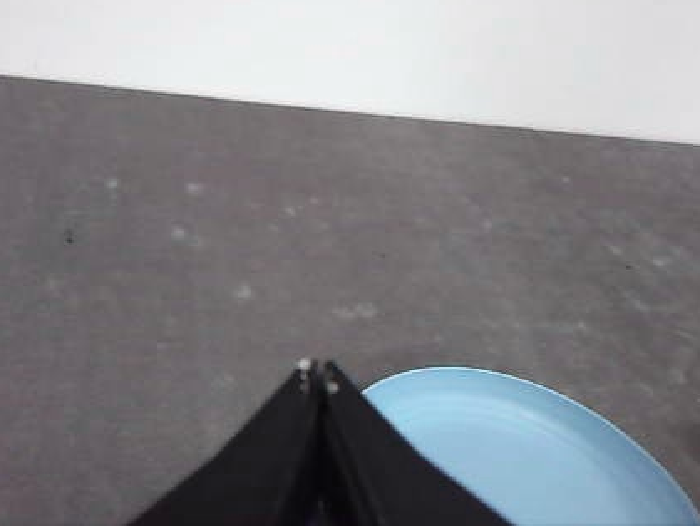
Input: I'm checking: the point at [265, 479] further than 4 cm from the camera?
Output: yep
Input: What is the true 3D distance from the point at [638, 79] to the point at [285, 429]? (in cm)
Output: About 91.2 cm, straight-line.
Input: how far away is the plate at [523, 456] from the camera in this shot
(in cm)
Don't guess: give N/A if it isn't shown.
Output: Estimated at 44.0 cm.
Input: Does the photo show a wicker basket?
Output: nope
